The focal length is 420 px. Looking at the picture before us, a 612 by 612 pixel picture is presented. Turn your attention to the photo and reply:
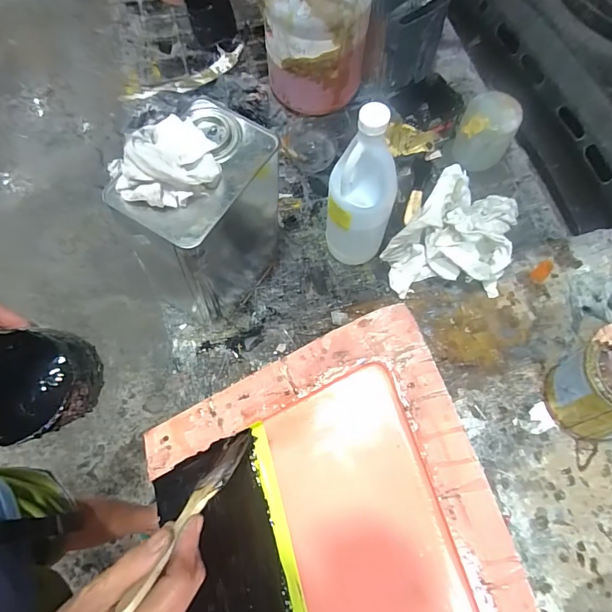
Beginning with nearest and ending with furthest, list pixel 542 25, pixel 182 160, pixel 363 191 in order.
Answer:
pixel 182 160 < pixel 363 191 < pixel 542 25

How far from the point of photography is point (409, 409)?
0.371 metres

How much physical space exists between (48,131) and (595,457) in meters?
1.899

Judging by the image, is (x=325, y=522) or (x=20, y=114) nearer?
(x=325, y=522)

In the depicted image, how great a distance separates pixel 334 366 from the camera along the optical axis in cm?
39.2

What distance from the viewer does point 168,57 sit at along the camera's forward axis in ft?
2.504

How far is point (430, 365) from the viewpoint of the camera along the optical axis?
38.2 cm

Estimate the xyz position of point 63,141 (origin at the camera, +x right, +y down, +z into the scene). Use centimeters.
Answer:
(-91.1, -61.8, 158.1)

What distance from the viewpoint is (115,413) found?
1236 mm

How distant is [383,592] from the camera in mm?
338

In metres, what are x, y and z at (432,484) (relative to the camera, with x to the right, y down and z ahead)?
(0.106, 0.149, 0.350)

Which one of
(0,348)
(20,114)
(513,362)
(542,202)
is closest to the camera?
(0,348)

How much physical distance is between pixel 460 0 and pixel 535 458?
1652 millimetres

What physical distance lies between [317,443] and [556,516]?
32.9 centimetres

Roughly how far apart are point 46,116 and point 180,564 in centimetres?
182.4

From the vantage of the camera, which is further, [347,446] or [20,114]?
[20,114]

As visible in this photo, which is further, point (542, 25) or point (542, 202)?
point (542, 25)

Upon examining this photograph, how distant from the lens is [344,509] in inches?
14.26

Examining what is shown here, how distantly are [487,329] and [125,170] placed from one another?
488mm

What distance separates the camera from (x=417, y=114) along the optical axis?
682 millimetres

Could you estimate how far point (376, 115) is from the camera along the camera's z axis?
39.5cm

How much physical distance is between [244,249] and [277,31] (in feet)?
0.992

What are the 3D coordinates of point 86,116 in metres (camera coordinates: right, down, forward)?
(-0.893, -0.771, 1.706)
